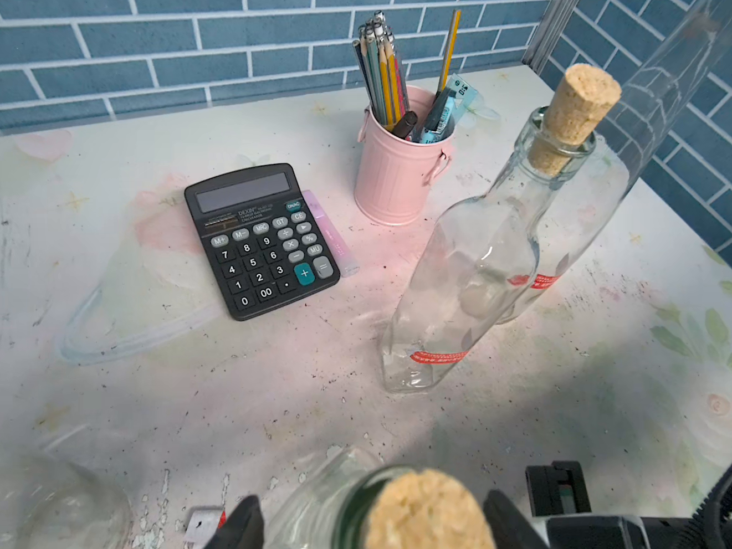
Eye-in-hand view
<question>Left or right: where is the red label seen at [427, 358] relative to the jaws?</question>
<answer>Going by the photo, right.</answer>
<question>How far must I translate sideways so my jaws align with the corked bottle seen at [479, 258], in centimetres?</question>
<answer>5.8 centimetres to the right to line up with the corked bottle seen at [479, 258].</answer>
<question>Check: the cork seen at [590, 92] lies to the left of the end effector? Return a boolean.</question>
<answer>false</answer>
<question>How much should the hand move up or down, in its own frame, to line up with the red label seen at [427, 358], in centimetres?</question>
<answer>For the arm to point straight at the red label seen at [427, 358], its up/down shift in the end effector's frame is 8.6 centimetres down.</answer>
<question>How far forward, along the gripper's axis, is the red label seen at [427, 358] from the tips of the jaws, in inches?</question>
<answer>About 6.6 inches, forward only.</answer>
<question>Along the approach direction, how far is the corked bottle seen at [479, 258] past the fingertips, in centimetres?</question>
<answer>Approximately 12.5 centimetres.</answer>
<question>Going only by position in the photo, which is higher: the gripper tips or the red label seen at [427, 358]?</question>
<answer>The red label seen at [427, 358] is higher in the photo.</answer>
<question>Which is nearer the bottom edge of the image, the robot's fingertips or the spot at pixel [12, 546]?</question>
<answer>The spot at pixel [12, 546] is nearer the bottom of the image than the robot's fingertips.</answer>
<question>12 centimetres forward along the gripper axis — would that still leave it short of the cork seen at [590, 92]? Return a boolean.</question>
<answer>false</answer>
